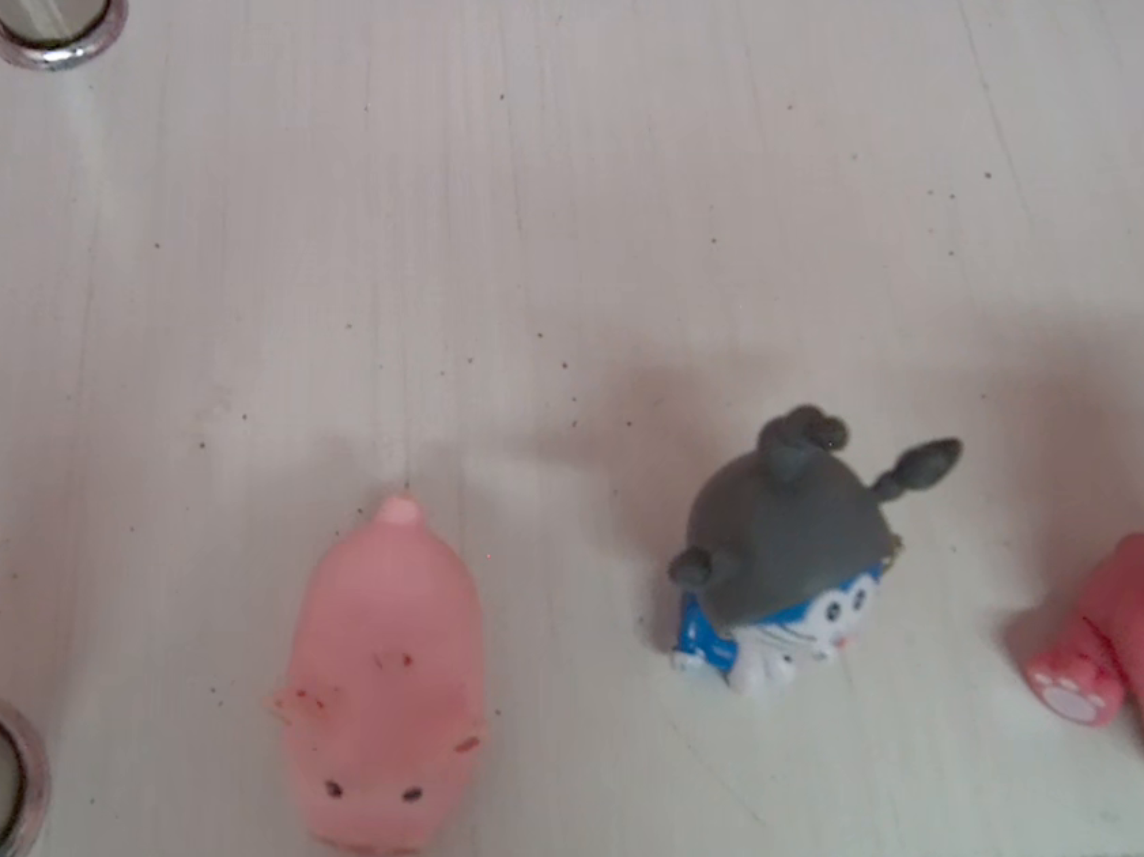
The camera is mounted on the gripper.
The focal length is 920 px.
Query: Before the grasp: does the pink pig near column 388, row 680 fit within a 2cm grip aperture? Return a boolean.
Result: False
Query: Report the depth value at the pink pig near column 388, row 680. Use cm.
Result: 13.4cm.
